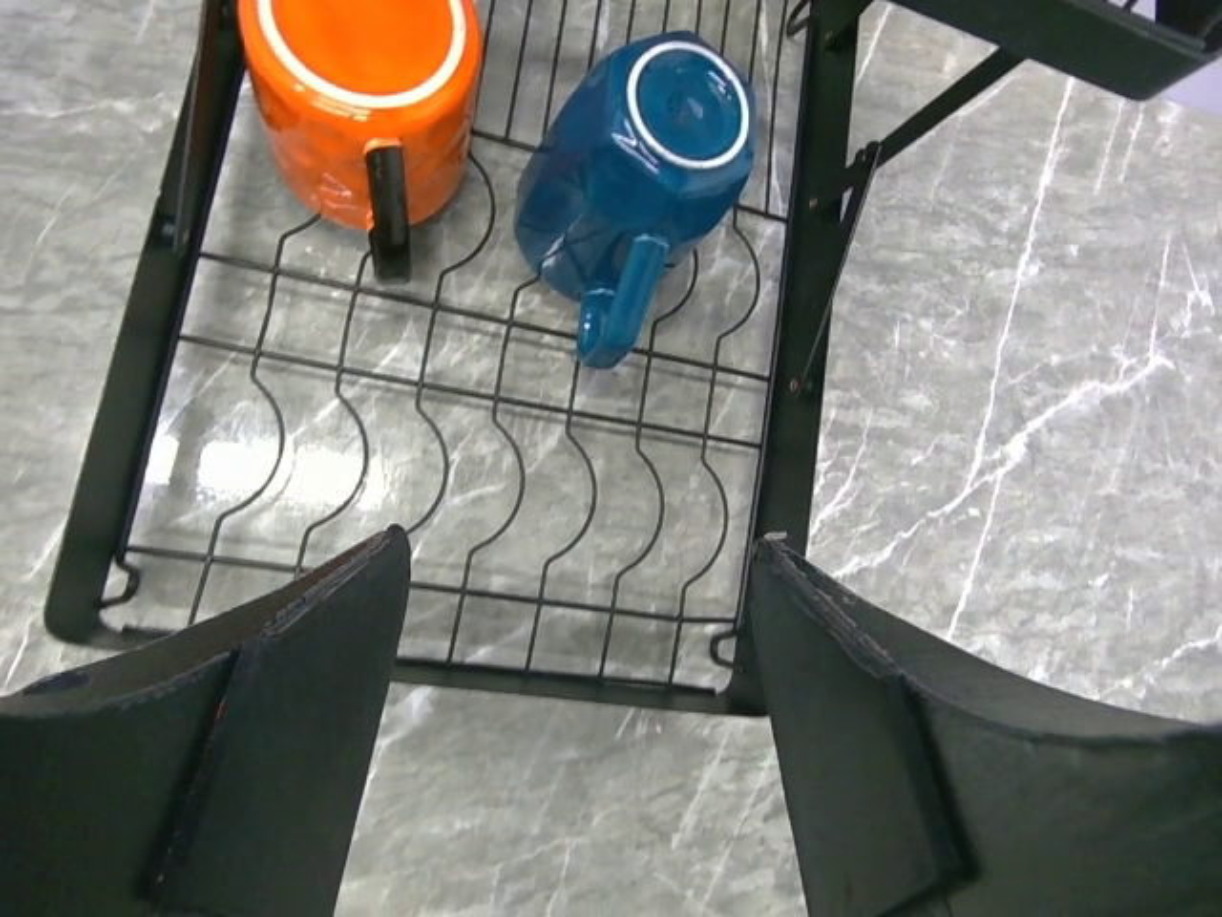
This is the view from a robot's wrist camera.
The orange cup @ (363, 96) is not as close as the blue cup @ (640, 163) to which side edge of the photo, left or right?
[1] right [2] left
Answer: 1
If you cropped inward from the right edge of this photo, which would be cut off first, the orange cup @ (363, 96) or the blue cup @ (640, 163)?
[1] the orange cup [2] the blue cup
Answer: 2
